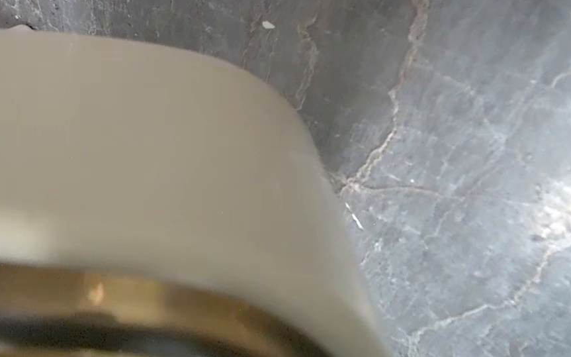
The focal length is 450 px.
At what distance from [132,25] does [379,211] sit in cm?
16.1

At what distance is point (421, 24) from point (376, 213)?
8.6 centimetres

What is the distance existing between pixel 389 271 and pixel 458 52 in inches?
4.31

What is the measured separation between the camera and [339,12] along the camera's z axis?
169 mm

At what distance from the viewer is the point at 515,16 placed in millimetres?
141

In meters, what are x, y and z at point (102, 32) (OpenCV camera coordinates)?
(-0.115, -0.084, 0.255)

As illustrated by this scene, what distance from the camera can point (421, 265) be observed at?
217 mm

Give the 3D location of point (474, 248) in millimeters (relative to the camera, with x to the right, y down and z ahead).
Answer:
(74, 24, 197)

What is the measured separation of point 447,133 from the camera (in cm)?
17.4

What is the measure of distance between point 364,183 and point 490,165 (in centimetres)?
5.3

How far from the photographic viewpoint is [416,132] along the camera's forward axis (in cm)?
18.1

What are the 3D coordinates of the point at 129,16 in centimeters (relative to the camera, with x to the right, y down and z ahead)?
(-9.0, -8.6, 23.5)

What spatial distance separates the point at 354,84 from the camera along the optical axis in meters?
0.18

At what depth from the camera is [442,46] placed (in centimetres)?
15.7

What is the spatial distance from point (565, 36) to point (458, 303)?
0.391 ft

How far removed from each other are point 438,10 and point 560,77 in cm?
4.0

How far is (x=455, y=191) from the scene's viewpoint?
187 millimetres

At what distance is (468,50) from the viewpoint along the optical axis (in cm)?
15.4
